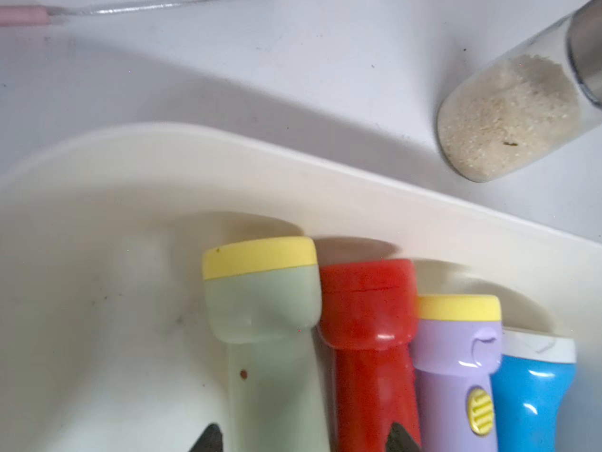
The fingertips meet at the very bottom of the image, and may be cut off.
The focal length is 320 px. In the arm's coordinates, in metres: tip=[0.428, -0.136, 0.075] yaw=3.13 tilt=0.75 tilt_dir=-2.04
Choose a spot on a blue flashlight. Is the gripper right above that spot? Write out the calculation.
Blue flashlight: at (534, 411)
Going straight down, the gripper lands at: (283, 419)
Error right in the image ≈ 0.127 m
Error up in the image ≈ -0.010 m, ignoring height (the point only appears above the landing spot because of the viewpoint)
Image right, in the arm's axes = (cos(yaw), sin(yaw)) = (cos(3.13), sin(3.13)) = (-1.000, 0.012)
Image up, in the arm's axes = (-sin(yaw), cos(yaw)) = (-0.012, -1.000)
Move = error right × image right + error up × image up = 0.127 × (-1.000, 0.012) + (-0.010) × (-0.012, -1.000) = (-0.127, 0.012) m
Goal = tip + move = (0.428, -0.136) + (-0.127, 0.012) = (0.301, -0.124) m
Length of the move = √((-0.127)² + 0.012²) = 0.128 m
Lined up (within 0.02 m)? 0.128 ≥ 0.02, so no
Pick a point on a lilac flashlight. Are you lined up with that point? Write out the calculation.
Lilac flashlight: at (456, 371)
Going straight down, the gripper lands at: (283, 419)
Error right in the image ≈ 0.077 m
Error up in the image ≈ 0.011 m
Image right, in the arm's axes = (cos(yaw), sin(yaw)) = (cos(3.13), sin(3.13)) = (-1.000, 0.012)
Image up, in the arm's axes = (-sin(yaw), cos(yaw)) = (-0.012, -1.000)
Move = error right × image right + error up × image up = 0.077 × (-1.000, 0.012) + 0.011 × (-0.012, -1.000) = (-0.077, -0.010) m
Goal = tip + move = (0.428, -0.136) + (-0.077, -0.010) = (0.351, -0.146) m
Length of the move = √((-0.077)² + (-0.010)²) = 0.078 m
Lined up (within 0.02 m)? 0.078 ≥ 0.02, so no
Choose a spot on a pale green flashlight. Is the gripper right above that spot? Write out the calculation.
Pale green flashlight: at (267, 371)
Going straight down, the gripper lands at: (283, 419)
Error right in the image ≈ -0.006 m
Error up in the image ≈ 0.015 m
Image right, in the arm's axes = (cos(yaw), sin(yaw)) = (cos(3.13), sin(3.13)) = (-1.000, 0.012)
Image up, in the arm's axes = (-sin(yaw), cos(yaw)) = (-0.012, -1.000)
Move = error right × image right + error up × image up = -0.006 × (-1.000, 0.012) + 0.015 × (-0.012, -1.000) = (0.006, -0.015) m
Goal = tip + move = (0.428, -0.136) + (0.006, -0.015) = (0.434, -0.151) m
Length of the move = √(0.006² + (-0.015)²) = 0.016 m
Lined up (within 0.02 m)? 0.016 < 0.02, so yes
